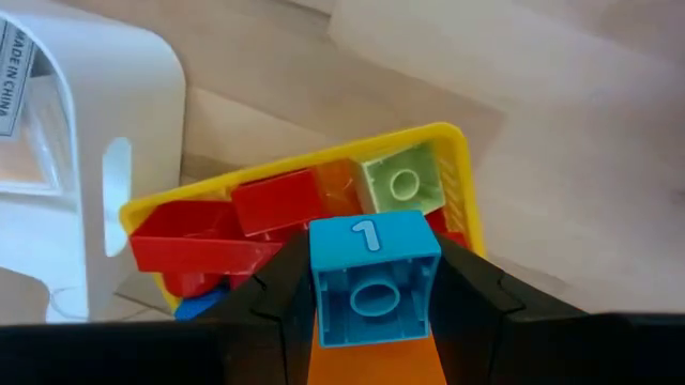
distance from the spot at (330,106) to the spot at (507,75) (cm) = 8.7
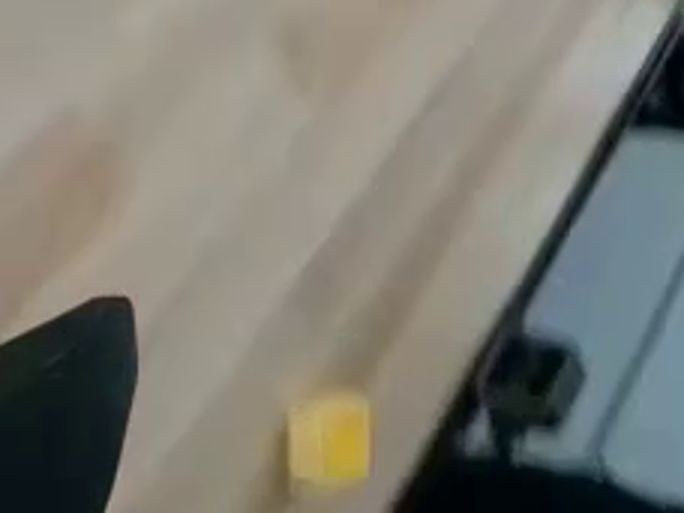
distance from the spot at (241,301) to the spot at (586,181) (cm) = 28.7
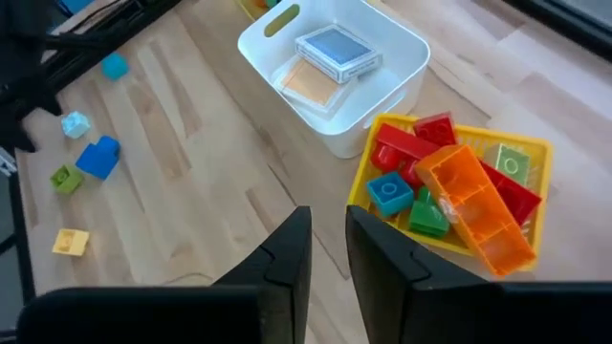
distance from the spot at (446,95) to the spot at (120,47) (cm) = 56.6
